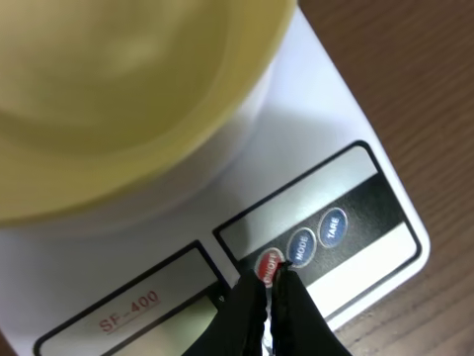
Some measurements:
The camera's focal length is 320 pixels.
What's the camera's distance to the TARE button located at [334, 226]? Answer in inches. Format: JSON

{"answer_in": 4.9}

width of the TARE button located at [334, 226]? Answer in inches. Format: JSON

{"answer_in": 0.4}

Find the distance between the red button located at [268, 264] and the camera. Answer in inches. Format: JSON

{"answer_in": 4.8}

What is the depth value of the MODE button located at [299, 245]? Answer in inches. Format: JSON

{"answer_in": 4.8}

